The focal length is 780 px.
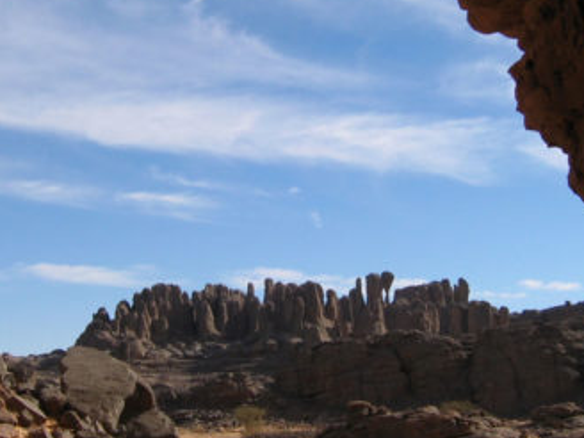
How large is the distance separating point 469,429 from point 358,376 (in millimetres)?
19956

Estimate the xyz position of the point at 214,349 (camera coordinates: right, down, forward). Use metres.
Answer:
(-7.52, 12.67, 76.83)

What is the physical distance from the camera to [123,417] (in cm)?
1830

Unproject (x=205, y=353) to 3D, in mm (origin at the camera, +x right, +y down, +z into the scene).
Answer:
(-8236, 12780, 75462)

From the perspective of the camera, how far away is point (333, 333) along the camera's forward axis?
263 feet

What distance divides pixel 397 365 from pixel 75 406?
3537 centimetres

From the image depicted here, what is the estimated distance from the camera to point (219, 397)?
5402 cm

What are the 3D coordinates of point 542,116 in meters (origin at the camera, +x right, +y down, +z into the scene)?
(2.57, -1.05, 7.97)

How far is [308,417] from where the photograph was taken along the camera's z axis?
1939 inches

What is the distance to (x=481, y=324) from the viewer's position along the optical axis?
78.3 meters

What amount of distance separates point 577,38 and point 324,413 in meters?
45.2

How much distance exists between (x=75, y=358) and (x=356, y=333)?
60.0 m

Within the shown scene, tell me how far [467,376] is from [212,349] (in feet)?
112

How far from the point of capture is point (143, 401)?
18.7m

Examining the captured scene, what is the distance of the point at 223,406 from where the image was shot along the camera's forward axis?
176 ft

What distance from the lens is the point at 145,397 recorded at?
61.7 ft

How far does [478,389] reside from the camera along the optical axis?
154 ft
